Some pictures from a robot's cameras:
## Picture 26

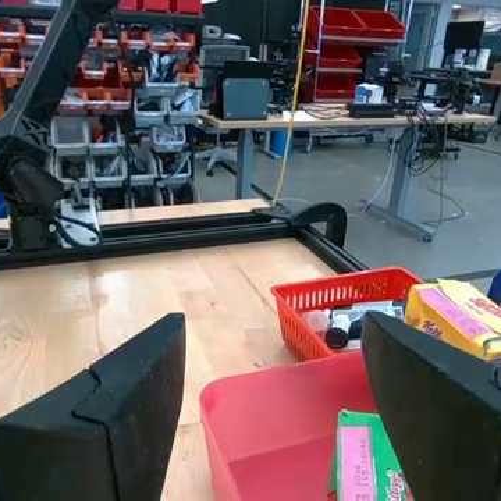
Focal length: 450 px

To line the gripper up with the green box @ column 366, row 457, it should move 4.2 cm right and 7.8 cm down.
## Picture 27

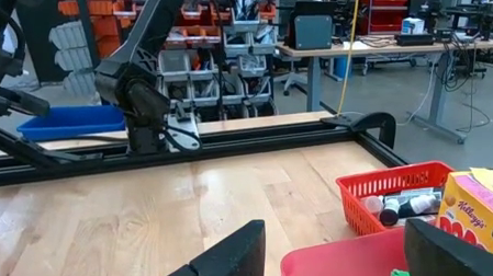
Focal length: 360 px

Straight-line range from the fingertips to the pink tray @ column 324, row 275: 20.3 cm.
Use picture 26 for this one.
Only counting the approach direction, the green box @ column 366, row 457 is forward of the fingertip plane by 3.7 cm.
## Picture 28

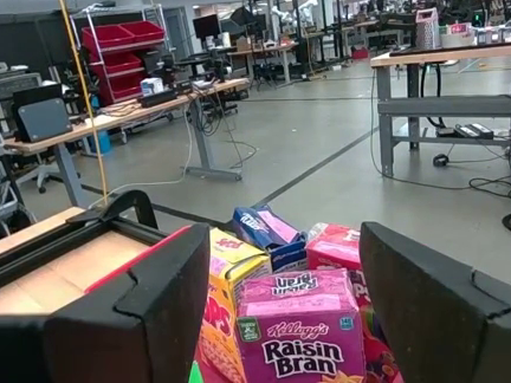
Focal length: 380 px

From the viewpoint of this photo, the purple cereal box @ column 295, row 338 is 22.4 cm away.
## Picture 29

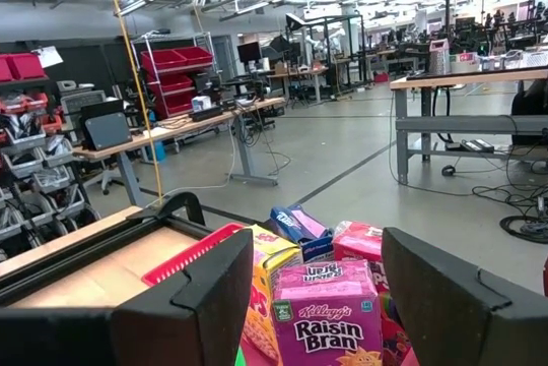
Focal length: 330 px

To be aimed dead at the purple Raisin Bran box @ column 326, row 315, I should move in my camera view down.
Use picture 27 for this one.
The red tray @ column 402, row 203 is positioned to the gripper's right.
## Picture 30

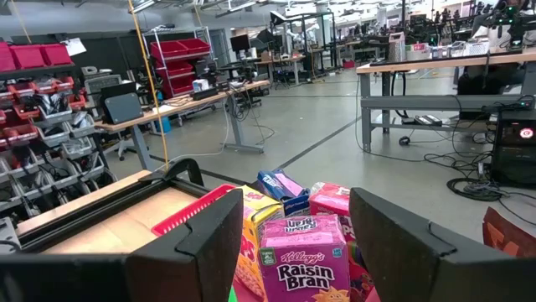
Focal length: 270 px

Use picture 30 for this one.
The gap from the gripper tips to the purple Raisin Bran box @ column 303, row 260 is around 13.5 cm.
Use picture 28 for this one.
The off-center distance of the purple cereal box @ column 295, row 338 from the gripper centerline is 1.8 cm right.
